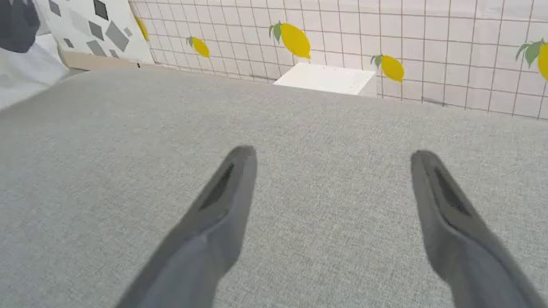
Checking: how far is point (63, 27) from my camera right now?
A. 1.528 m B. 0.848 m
A. 1.528 m

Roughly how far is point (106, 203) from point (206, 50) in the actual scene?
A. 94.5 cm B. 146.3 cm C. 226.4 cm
A. 94.5 cm

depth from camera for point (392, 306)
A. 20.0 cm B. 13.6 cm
A. 20.0 cm

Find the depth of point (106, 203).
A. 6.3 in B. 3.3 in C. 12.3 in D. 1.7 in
C. 12.3 in

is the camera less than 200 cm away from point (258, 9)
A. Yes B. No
A. Yes

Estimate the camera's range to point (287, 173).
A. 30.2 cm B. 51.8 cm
A. 30.2 cm

